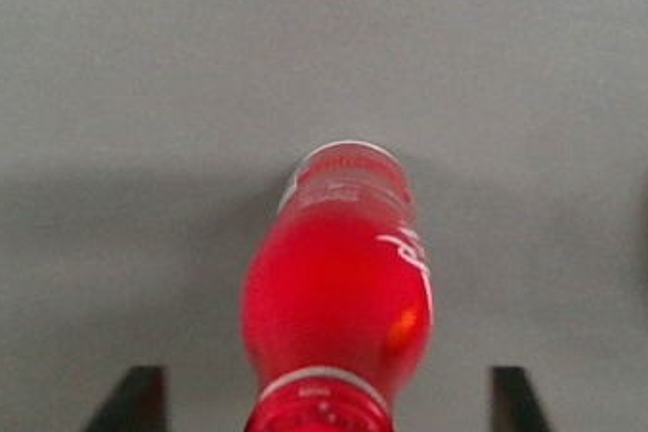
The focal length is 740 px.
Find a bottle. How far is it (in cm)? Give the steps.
Pixel: (337, 304)
Edge pixels: (248, 350), (422, 354)
Apparent size = √((422 − 248)² + (354 − 350)²) = 174 px
Real size ≈ 3.8 cm
Depth = focal length × real size / apparent size = 740 × 3.8 / 174 = 16.2 cm
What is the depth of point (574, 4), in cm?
28.2
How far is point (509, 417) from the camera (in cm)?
12.2
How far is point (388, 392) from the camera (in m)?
0.14
